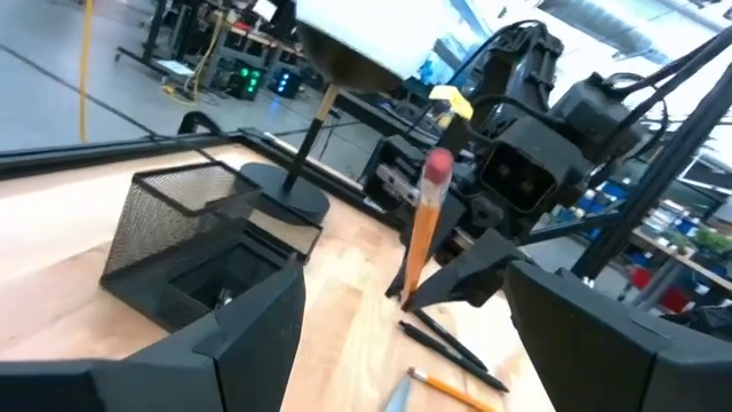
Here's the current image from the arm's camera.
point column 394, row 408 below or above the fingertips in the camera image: Below
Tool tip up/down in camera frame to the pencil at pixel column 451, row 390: Down
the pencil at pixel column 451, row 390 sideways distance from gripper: Right 7 cm
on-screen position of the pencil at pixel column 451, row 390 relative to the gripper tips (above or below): Below
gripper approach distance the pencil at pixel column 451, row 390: 20 cm
